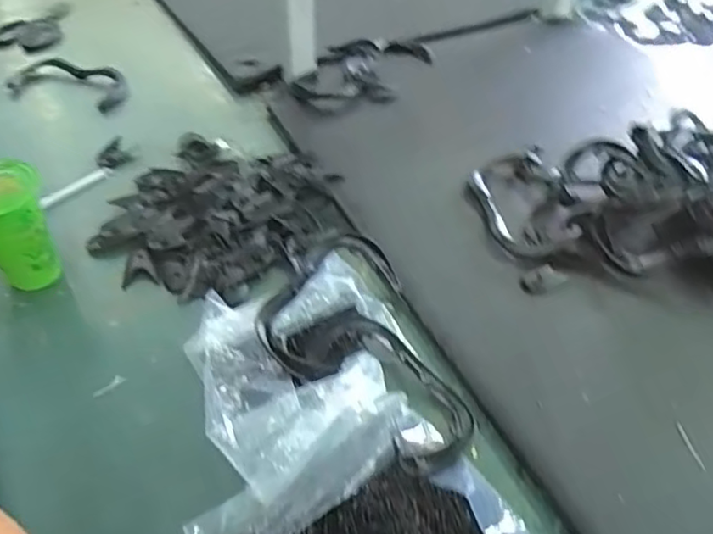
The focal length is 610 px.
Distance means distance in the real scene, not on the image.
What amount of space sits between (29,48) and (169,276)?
61.2 cm

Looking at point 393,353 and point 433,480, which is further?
point 393,353

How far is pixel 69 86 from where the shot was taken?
0.97m

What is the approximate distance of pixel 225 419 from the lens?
0.55m

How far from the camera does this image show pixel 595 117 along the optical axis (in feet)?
3.38

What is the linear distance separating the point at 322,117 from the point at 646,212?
1.589 ft

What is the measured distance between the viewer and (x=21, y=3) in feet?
3.75

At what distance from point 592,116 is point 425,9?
34.1cm

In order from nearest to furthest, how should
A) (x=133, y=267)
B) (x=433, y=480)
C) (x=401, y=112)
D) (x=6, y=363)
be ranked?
1. (x=433, y=480)
2. (x=6, y=363)
3. (x=133, y=267)
4. (x=401, y=112)

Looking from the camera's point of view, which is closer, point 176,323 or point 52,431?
point 52,431

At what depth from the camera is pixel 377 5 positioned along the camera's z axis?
3.222 ft

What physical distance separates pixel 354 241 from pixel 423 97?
1.261ft

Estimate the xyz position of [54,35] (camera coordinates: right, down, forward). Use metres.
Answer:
(-0.527, -0.406, 1.073)

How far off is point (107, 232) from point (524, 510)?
0.56m

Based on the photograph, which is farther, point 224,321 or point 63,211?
point 63,211

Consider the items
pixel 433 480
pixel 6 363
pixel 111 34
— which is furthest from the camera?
pixel 111 34

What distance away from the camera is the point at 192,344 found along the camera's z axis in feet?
2.06

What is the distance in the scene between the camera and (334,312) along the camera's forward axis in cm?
64.5

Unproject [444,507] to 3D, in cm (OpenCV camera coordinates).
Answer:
(7.6, 20.7, 51.8)

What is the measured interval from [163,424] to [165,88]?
618mm

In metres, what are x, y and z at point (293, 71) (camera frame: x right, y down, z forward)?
(-0.104, -0.325, 1.008)

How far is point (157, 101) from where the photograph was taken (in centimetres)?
95.8

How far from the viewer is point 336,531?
0.50m
